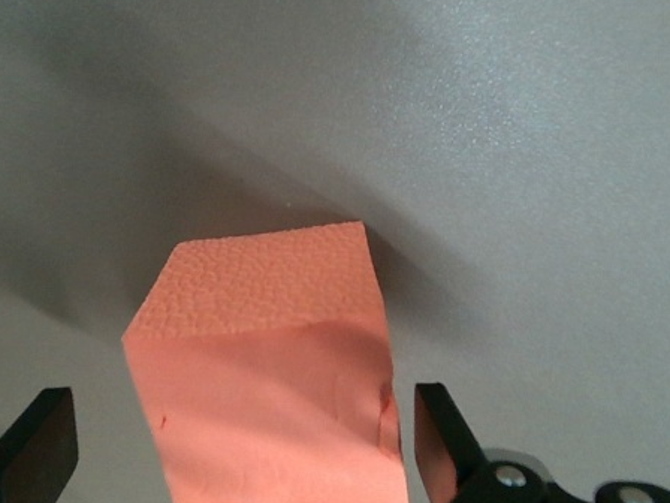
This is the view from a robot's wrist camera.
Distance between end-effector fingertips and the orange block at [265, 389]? approx 37 mm
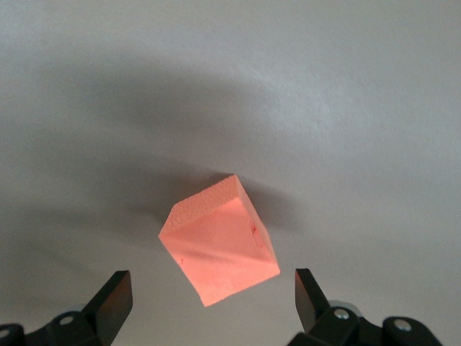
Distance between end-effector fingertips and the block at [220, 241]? approx 25 mm
